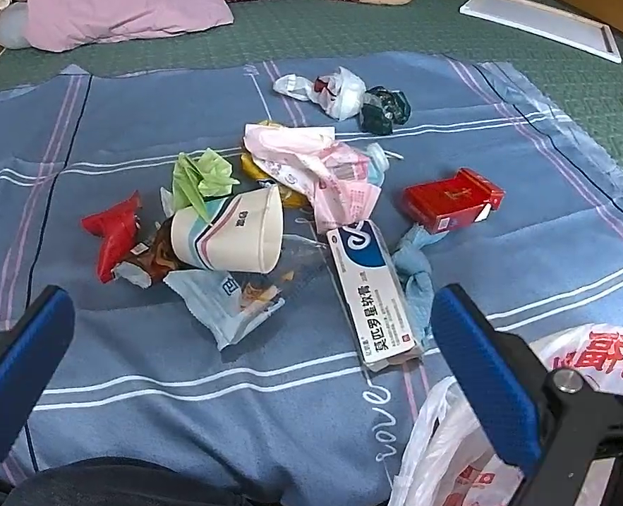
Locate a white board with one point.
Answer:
(540, 20)

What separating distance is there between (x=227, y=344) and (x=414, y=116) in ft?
1.46

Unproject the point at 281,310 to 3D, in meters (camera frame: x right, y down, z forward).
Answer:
(-0.024, 0.048, 0.364)

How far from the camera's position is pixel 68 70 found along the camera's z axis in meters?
0.62

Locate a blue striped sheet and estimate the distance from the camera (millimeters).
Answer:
[142,377], 300 millimeters

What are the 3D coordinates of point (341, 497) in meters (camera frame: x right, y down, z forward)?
(0.027, 0.178, 0.279)

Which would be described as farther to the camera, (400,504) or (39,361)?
(400,504)

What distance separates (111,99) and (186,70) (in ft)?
0.49

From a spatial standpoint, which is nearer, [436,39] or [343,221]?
[343,221]

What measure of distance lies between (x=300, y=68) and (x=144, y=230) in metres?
0.43

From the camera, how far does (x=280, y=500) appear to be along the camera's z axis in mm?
273

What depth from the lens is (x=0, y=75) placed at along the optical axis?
2.272 feet

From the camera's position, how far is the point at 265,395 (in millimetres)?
310

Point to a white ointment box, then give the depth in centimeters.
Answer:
(372, 291), 34.6 centimeters

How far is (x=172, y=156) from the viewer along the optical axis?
1.669ft

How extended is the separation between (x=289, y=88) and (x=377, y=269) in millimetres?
341

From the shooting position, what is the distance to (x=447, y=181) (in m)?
0.46

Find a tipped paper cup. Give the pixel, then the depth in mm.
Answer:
(230,232), 336 mm

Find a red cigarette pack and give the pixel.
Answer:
[451,200]

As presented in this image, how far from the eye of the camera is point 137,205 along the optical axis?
0.38 meters

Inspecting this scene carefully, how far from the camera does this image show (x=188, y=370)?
1.038 feet

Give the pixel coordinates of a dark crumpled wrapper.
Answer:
(385, 108)
